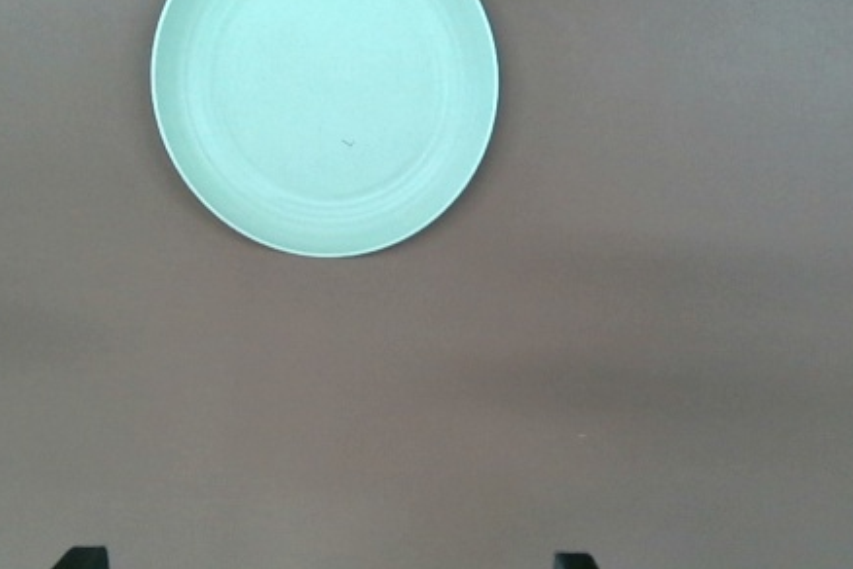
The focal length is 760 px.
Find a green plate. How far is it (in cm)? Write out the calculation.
Location: (326, 80)
Edges: (152, 77), (497, 77)
Size in the image = 497 − 152 = 345 px
Physical size ≈ 22.5 cm
Depth = focal length × physical size / size in the image = 760 × 22.5 / 345 = 49.6 cm
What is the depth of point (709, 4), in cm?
50.4
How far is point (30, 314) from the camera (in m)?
0.558
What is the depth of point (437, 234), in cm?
54.5
